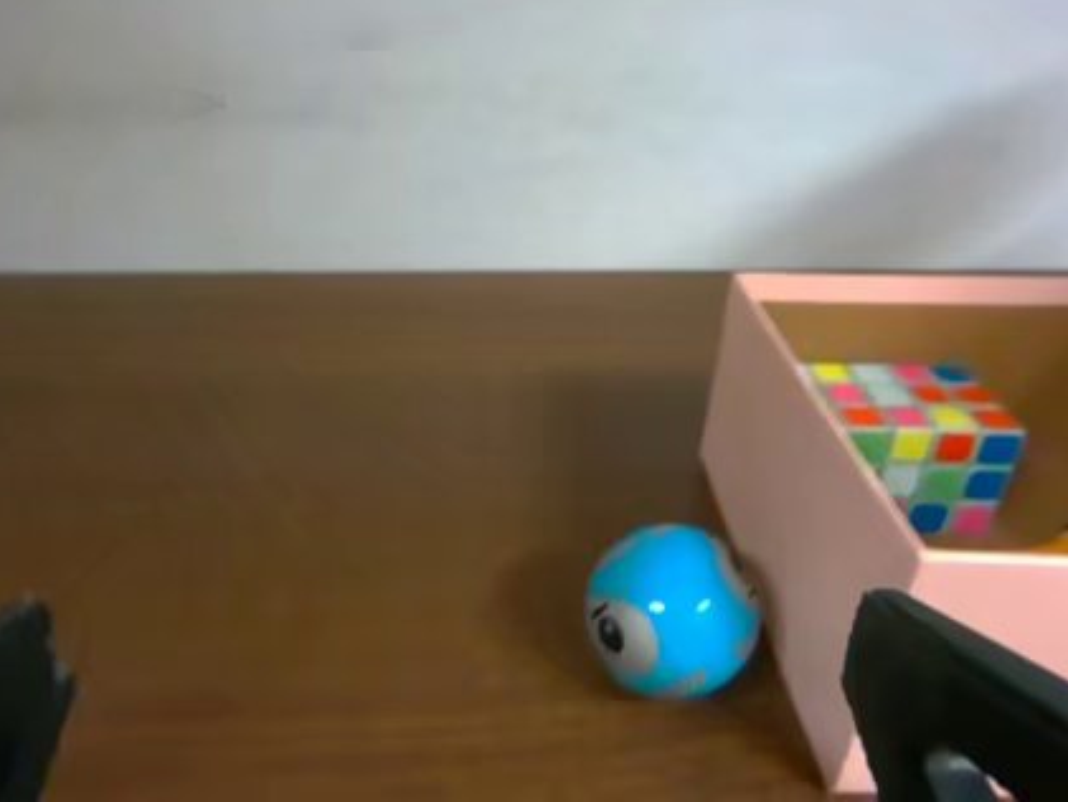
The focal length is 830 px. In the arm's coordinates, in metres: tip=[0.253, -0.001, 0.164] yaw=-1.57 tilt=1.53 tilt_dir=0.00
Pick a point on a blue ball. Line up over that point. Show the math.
Blue ball: pixel (673, 610)
Going straight down, the gripper lands: below the picture
Error right in the picture ≈ 0.071 m
Error up in the picture ≈ 0.127 m
Picture right, in the arm's axes = (cos(yaw), sin(yaw)) = (cos(-1.57), sin(-1.57)) = (0.001, -1.000)
Picture up, in the arm's axes = (-sin(yaw), cos(yaw)) = (1.000, 0.001)
Move = error right · picture right + error up · picture up = 0.071 · (0.001, -1.000) + 0.127 · (1.000, 0.001) = (0.127, -0.071) m
New position = tip + move = (0.253, -0.001) + (0.127, -0.071) = (0.380, -0.072) m
Length of the move = √(0.127² + (-0.071)²) = 0.145 m
Lined up before the move (within 0.02 m)? 0.145 ≥ 0.02, so no
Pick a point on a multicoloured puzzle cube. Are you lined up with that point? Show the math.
Multicoloured puzzle cube: pixel (937, 437)
Going straight down, the gripper lands: below the picture
Error right in the picture ≈ 0.202 m
Error up in the picture ≈ 0.219 m
Picture right, in the arm's axes = (cos(yaw), sin(yaw)) = (cos(-1.57), sin(-1.57)) = (0.001, -1.000)
Picture up, in the arm's axes = (-sin(yaw), cos(yaw)) = (1.000, 0.001)
Move = error right · picture right + error up · picture up = 0.202 · (0.001, -1.000) + 0.219 · (1.000, 0.001) = (0.219, -0.202) m
New position = tip + move = (0.253, -0.001) + (0.219, -0.202) = (0.472, -0.203) m
Length of the move = √(0.219² + (-0.202)²) = 0.298 m
Lined up (within 0.02 m)? 0.298 ≥ 0.02, so no
